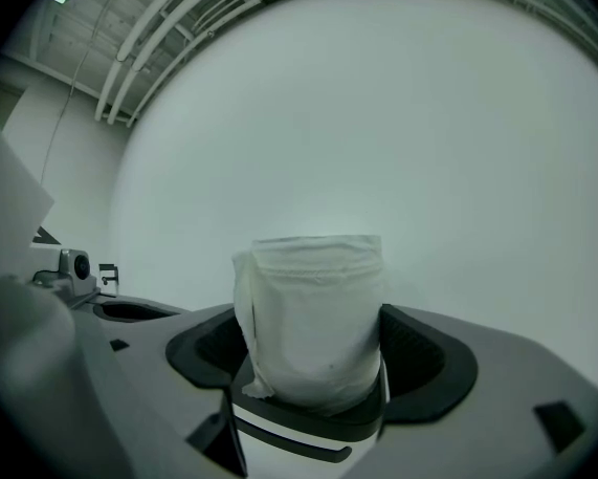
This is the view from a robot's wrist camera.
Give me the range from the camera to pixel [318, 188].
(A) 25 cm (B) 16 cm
B
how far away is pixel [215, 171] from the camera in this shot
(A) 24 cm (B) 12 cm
A
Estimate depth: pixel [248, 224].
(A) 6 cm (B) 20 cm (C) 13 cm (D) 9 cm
B
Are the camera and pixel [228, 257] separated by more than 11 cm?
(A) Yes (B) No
A
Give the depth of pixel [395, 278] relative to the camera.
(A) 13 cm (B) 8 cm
A
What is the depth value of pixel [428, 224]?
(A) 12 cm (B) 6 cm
A
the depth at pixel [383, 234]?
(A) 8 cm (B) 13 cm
B
